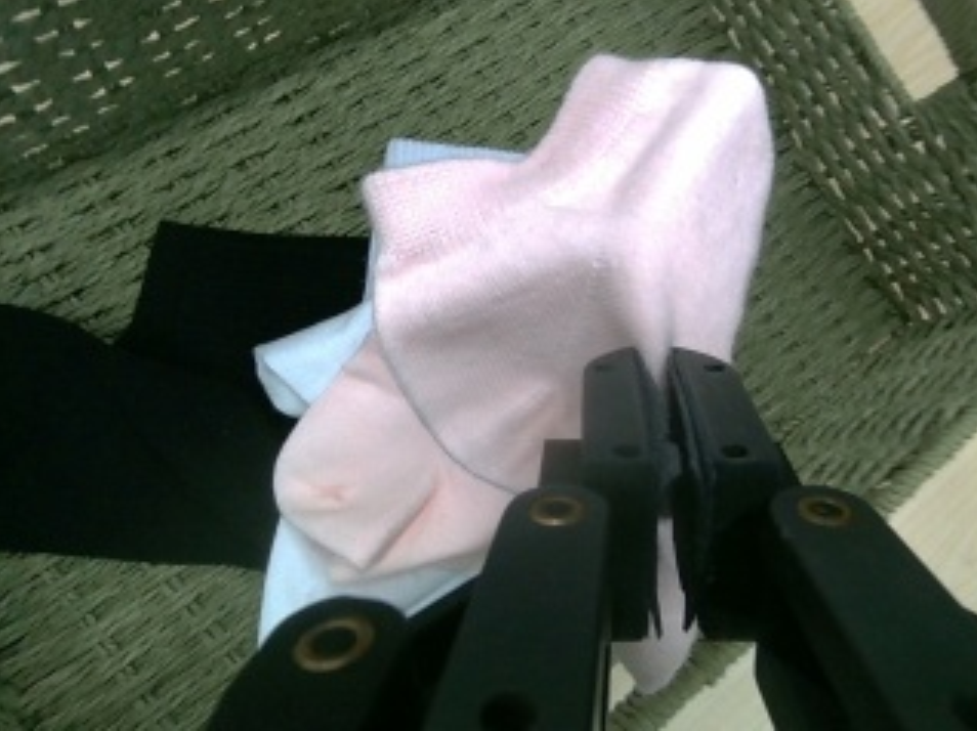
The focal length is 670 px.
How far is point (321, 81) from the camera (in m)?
0.268
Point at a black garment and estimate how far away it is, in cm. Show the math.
Location: (109, 456)
Opposite edges: (130, 556), (156, 232)
Apparent size = sqrt((156 - 130)^2 + (556 - 232)^2) = 325 px
Actual size ≈ 11.4 cm
Distance = focal length * actual size / apparent size = 670 * 11.4 / 325 = 23.5 cm
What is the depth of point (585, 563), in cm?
6.3
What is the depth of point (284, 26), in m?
0.252
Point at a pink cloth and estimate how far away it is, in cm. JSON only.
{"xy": [563, 256], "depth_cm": 11.5}
